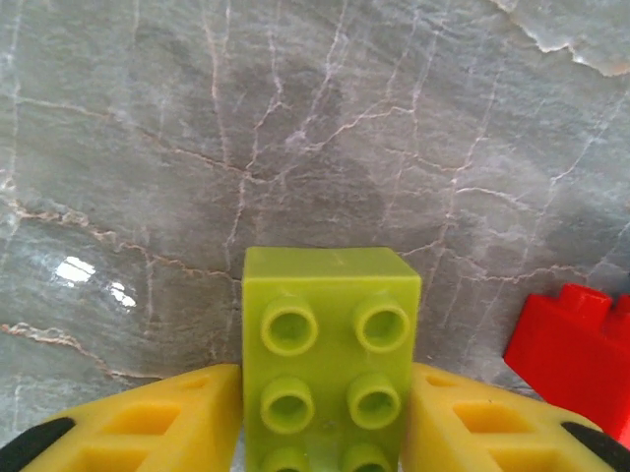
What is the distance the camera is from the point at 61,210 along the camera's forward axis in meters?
0.077

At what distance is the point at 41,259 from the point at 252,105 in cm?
5.3

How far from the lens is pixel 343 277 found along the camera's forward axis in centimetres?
6.8

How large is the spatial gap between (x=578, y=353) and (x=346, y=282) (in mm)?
52

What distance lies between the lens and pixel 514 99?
81mm

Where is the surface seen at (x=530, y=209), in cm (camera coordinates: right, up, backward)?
(5.1, 0.6, -8.9)

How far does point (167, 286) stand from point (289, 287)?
0.032 m

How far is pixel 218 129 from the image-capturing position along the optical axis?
0.076m

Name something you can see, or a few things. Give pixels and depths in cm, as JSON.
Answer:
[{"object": "red brick", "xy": [576, 344], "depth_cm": 7.9}, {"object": "yellow-green brick", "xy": [330, 344], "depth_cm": 7.0}]

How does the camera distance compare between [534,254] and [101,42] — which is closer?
[101,42]

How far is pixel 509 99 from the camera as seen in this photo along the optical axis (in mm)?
81

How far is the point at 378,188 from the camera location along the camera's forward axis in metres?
0.083

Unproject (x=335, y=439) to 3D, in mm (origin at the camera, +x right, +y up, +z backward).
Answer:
(5, -40, -75)

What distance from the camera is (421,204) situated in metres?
0.085

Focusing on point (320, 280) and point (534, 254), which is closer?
point (320, 280)

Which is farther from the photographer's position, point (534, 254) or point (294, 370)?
point (534, 254)

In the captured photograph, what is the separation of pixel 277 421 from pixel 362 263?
33mm

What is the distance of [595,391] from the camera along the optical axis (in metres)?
0.073
